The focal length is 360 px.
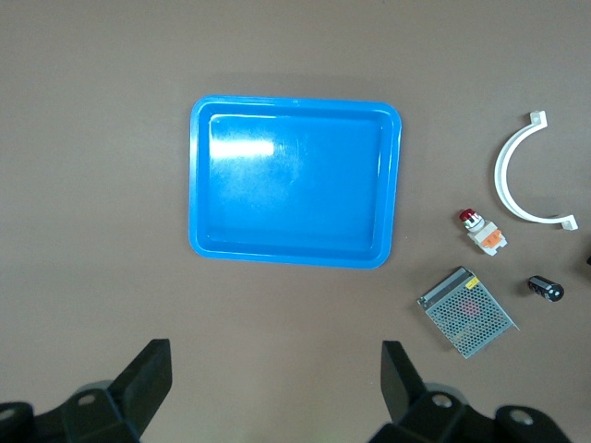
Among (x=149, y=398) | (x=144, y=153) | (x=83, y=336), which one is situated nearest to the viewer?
(x=149, y=398)

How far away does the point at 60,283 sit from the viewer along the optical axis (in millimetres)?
648

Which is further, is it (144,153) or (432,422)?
(144,153)

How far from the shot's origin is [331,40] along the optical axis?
1.869ft

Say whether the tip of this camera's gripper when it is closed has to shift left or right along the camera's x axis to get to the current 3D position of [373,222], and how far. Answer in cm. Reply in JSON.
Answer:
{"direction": "right", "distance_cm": 13.7}

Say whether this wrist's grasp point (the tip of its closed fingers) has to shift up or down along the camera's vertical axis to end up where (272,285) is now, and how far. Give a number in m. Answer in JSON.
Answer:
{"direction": "down", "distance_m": 0.043}

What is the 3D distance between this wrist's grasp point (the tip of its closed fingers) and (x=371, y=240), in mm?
464

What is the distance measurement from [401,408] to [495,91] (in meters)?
0.596

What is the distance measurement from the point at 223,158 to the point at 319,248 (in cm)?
22.3

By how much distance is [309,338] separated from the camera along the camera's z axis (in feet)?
2.094

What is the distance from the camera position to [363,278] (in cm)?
61.9

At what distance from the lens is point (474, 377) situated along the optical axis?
24.90 inches

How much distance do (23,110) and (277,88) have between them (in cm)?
43.9

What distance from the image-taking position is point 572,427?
0.635m

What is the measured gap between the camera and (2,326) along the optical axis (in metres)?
0.665

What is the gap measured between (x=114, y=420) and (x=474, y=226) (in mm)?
586

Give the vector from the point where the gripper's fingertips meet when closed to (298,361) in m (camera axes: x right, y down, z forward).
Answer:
(0.011, 0.183, 0.481)

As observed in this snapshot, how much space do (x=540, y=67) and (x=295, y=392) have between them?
68.3 centimetres

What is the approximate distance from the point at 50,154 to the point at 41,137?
32 millimetres

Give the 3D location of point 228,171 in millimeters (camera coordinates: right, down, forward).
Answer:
(-118, -92, 605)

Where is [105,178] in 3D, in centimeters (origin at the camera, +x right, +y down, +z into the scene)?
(-33.5, -8.2, 61.8)

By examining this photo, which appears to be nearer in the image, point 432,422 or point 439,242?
point 432,422

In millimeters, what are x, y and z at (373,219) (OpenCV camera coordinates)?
(126, -11, 603)

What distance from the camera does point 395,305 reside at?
2.043ft

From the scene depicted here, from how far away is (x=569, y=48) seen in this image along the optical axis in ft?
1.815

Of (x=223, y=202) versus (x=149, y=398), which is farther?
(x=223, y=202)

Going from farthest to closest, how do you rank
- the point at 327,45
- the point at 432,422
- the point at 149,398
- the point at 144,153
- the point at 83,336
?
the point at 83,336 → the point at 144,153 → the point at 327,45 → the point at 149,398 → the point at 432,422
